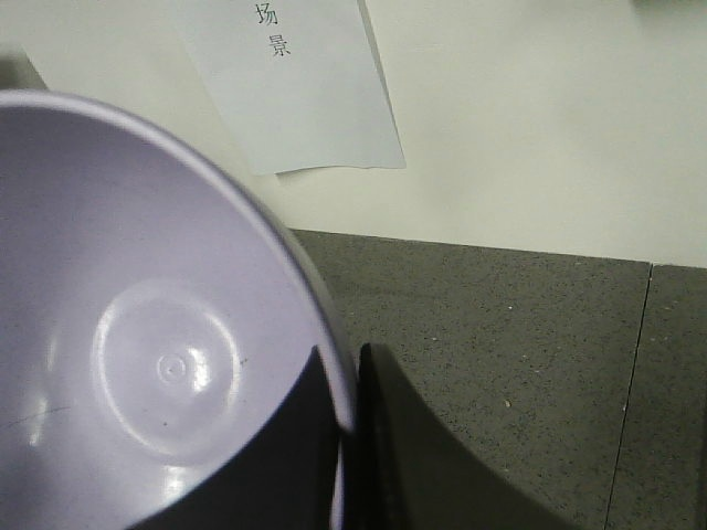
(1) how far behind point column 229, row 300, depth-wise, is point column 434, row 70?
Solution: 0.373 meters
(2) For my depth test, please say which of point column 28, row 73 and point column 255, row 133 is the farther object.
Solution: point column 28, row 73
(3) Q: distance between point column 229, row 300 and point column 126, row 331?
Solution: 0.036 meters
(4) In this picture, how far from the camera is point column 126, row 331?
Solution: 0.155 meters
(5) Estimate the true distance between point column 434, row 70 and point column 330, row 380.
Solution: 0.468 meters
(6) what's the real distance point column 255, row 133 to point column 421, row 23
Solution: 0.256 meters
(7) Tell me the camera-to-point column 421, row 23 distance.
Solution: 0.488 meters
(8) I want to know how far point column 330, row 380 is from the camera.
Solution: 0.095 meters
